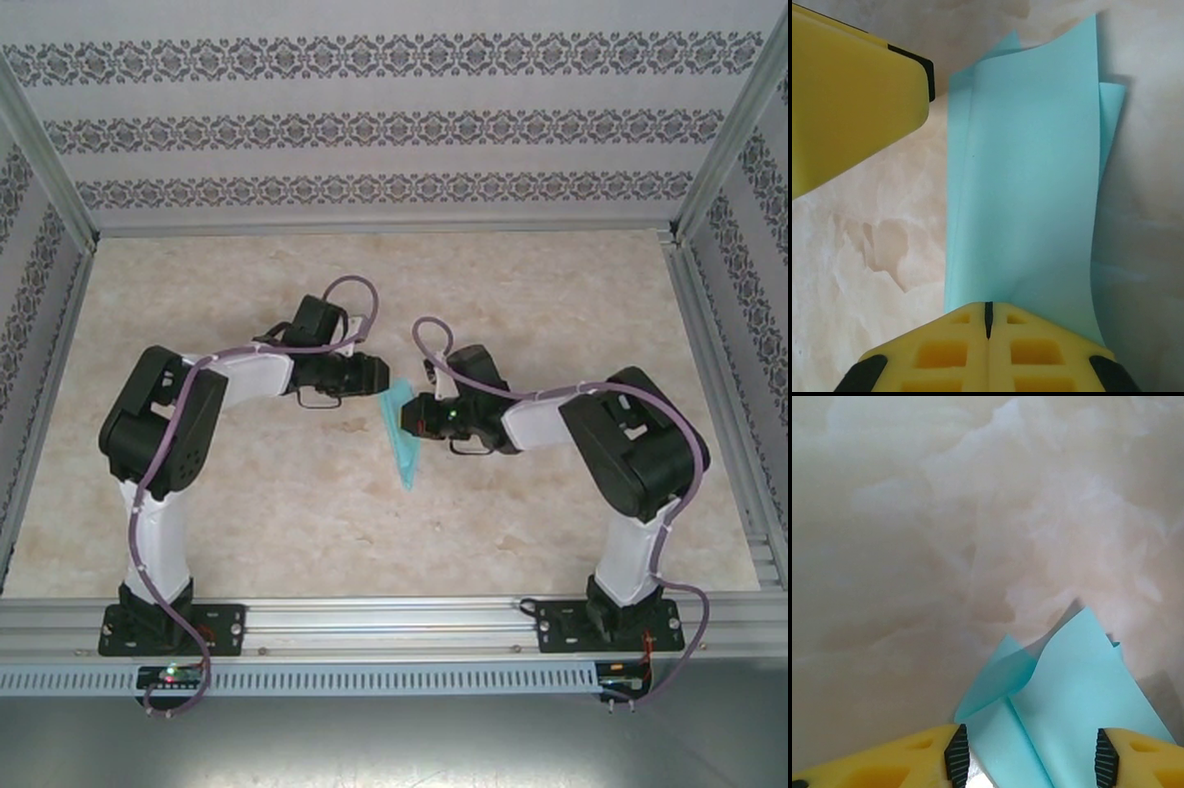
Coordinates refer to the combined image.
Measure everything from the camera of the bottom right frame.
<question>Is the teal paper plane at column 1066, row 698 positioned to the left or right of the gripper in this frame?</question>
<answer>Right</answer>
